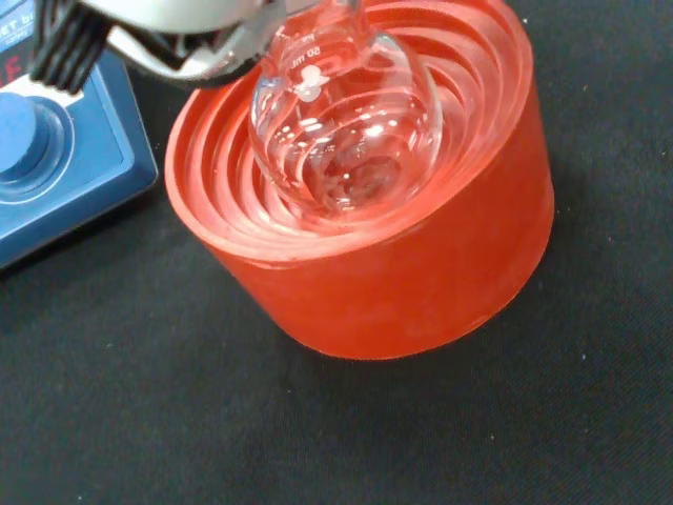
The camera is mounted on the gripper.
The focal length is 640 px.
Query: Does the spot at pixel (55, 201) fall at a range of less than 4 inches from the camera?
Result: No
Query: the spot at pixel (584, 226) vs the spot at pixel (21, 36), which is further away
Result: The spot at pixel (21, 36)
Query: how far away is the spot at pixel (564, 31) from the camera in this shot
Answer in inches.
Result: ~8.5 inches
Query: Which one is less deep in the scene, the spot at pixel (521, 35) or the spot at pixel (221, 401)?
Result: The spot at pixel (521, 35)
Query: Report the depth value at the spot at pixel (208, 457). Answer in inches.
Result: ~6.7 inches
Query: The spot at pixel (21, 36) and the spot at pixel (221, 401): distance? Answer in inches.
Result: ~6.5 inches
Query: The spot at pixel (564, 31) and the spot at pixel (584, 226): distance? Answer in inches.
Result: ~3.2 inches
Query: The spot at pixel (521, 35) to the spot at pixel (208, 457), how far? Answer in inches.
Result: ~5.1 inches
